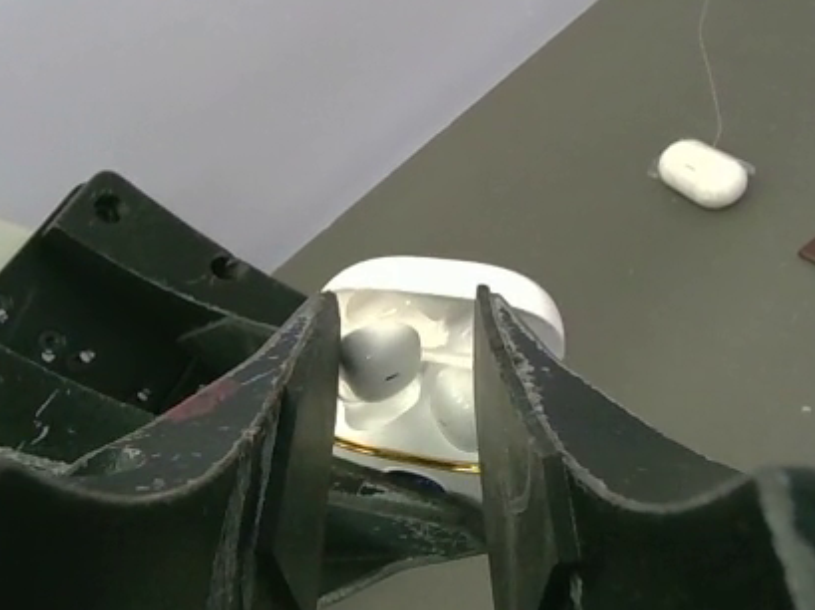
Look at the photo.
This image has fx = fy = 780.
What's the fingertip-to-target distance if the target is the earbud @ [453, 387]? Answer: About 1.8 cm
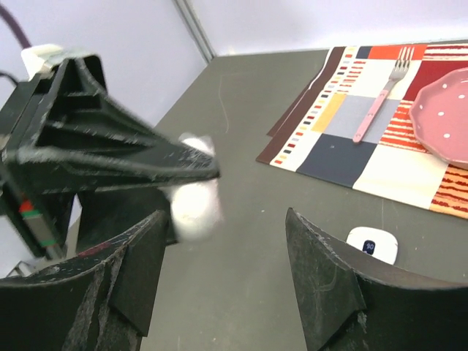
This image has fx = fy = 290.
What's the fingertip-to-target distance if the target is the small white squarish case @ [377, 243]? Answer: About 24.1 cm
